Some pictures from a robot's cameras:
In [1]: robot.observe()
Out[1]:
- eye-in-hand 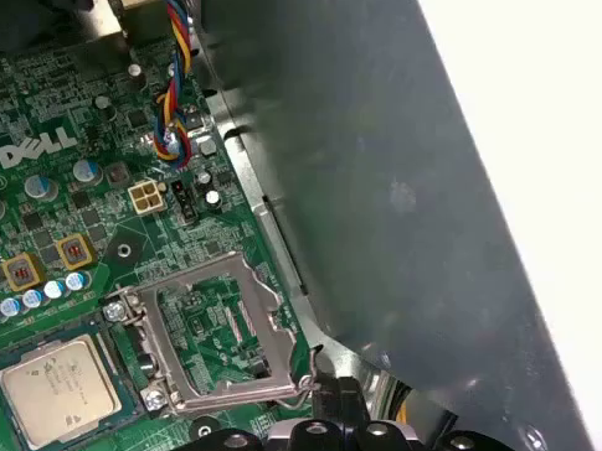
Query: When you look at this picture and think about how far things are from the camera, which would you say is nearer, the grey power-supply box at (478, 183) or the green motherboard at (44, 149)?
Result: I'd say the grey power-supply box.
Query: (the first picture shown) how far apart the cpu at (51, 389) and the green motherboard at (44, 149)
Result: Estimated: 3.4 in.
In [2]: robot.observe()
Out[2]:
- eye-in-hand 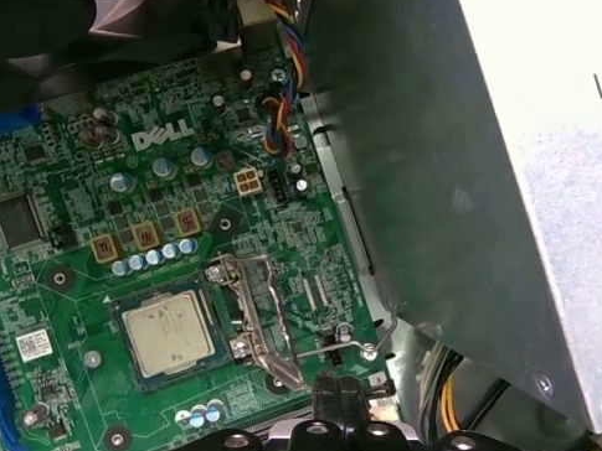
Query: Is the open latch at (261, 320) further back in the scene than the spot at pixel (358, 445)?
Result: Yes.
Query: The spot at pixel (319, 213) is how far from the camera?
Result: 8.9 in, roughly.
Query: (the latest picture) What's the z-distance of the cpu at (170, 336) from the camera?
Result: Roughly 8.3 in.
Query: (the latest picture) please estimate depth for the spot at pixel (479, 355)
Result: It's roughly 5.1 in from the lens.
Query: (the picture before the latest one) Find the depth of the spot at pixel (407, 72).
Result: 2.6 in or so.
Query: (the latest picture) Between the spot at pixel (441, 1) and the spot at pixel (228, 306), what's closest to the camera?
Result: The spot at pixel (441, 1).
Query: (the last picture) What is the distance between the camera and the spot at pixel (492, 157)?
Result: The depth is 3.6 in.
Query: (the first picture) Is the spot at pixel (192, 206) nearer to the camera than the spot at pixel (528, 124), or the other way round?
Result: That's the spot at pixel (528, 124).
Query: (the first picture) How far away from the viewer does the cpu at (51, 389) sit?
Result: The cpu at (51, 389) sits about 6.7 in away.
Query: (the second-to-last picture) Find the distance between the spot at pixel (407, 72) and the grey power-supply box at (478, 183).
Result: Just about 0.7 in.
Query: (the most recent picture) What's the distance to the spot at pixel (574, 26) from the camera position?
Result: 3.4 in, roughly.
